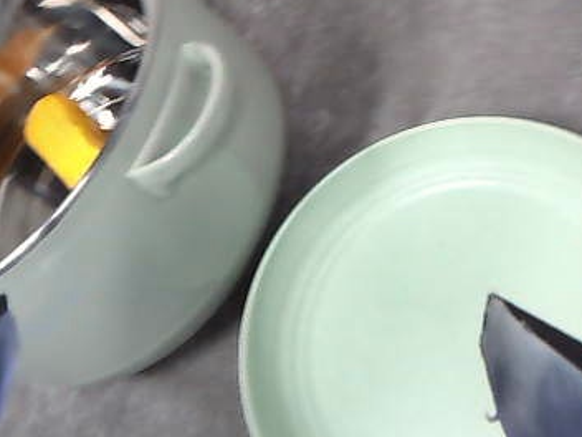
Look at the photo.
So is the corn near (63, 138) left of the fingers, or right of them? left
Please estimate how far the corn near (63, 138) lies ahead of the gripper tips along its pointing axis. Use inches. 11.7
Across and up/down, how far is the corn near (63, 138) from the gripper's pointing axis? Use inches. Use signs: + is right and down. (-4.2, 2.7)
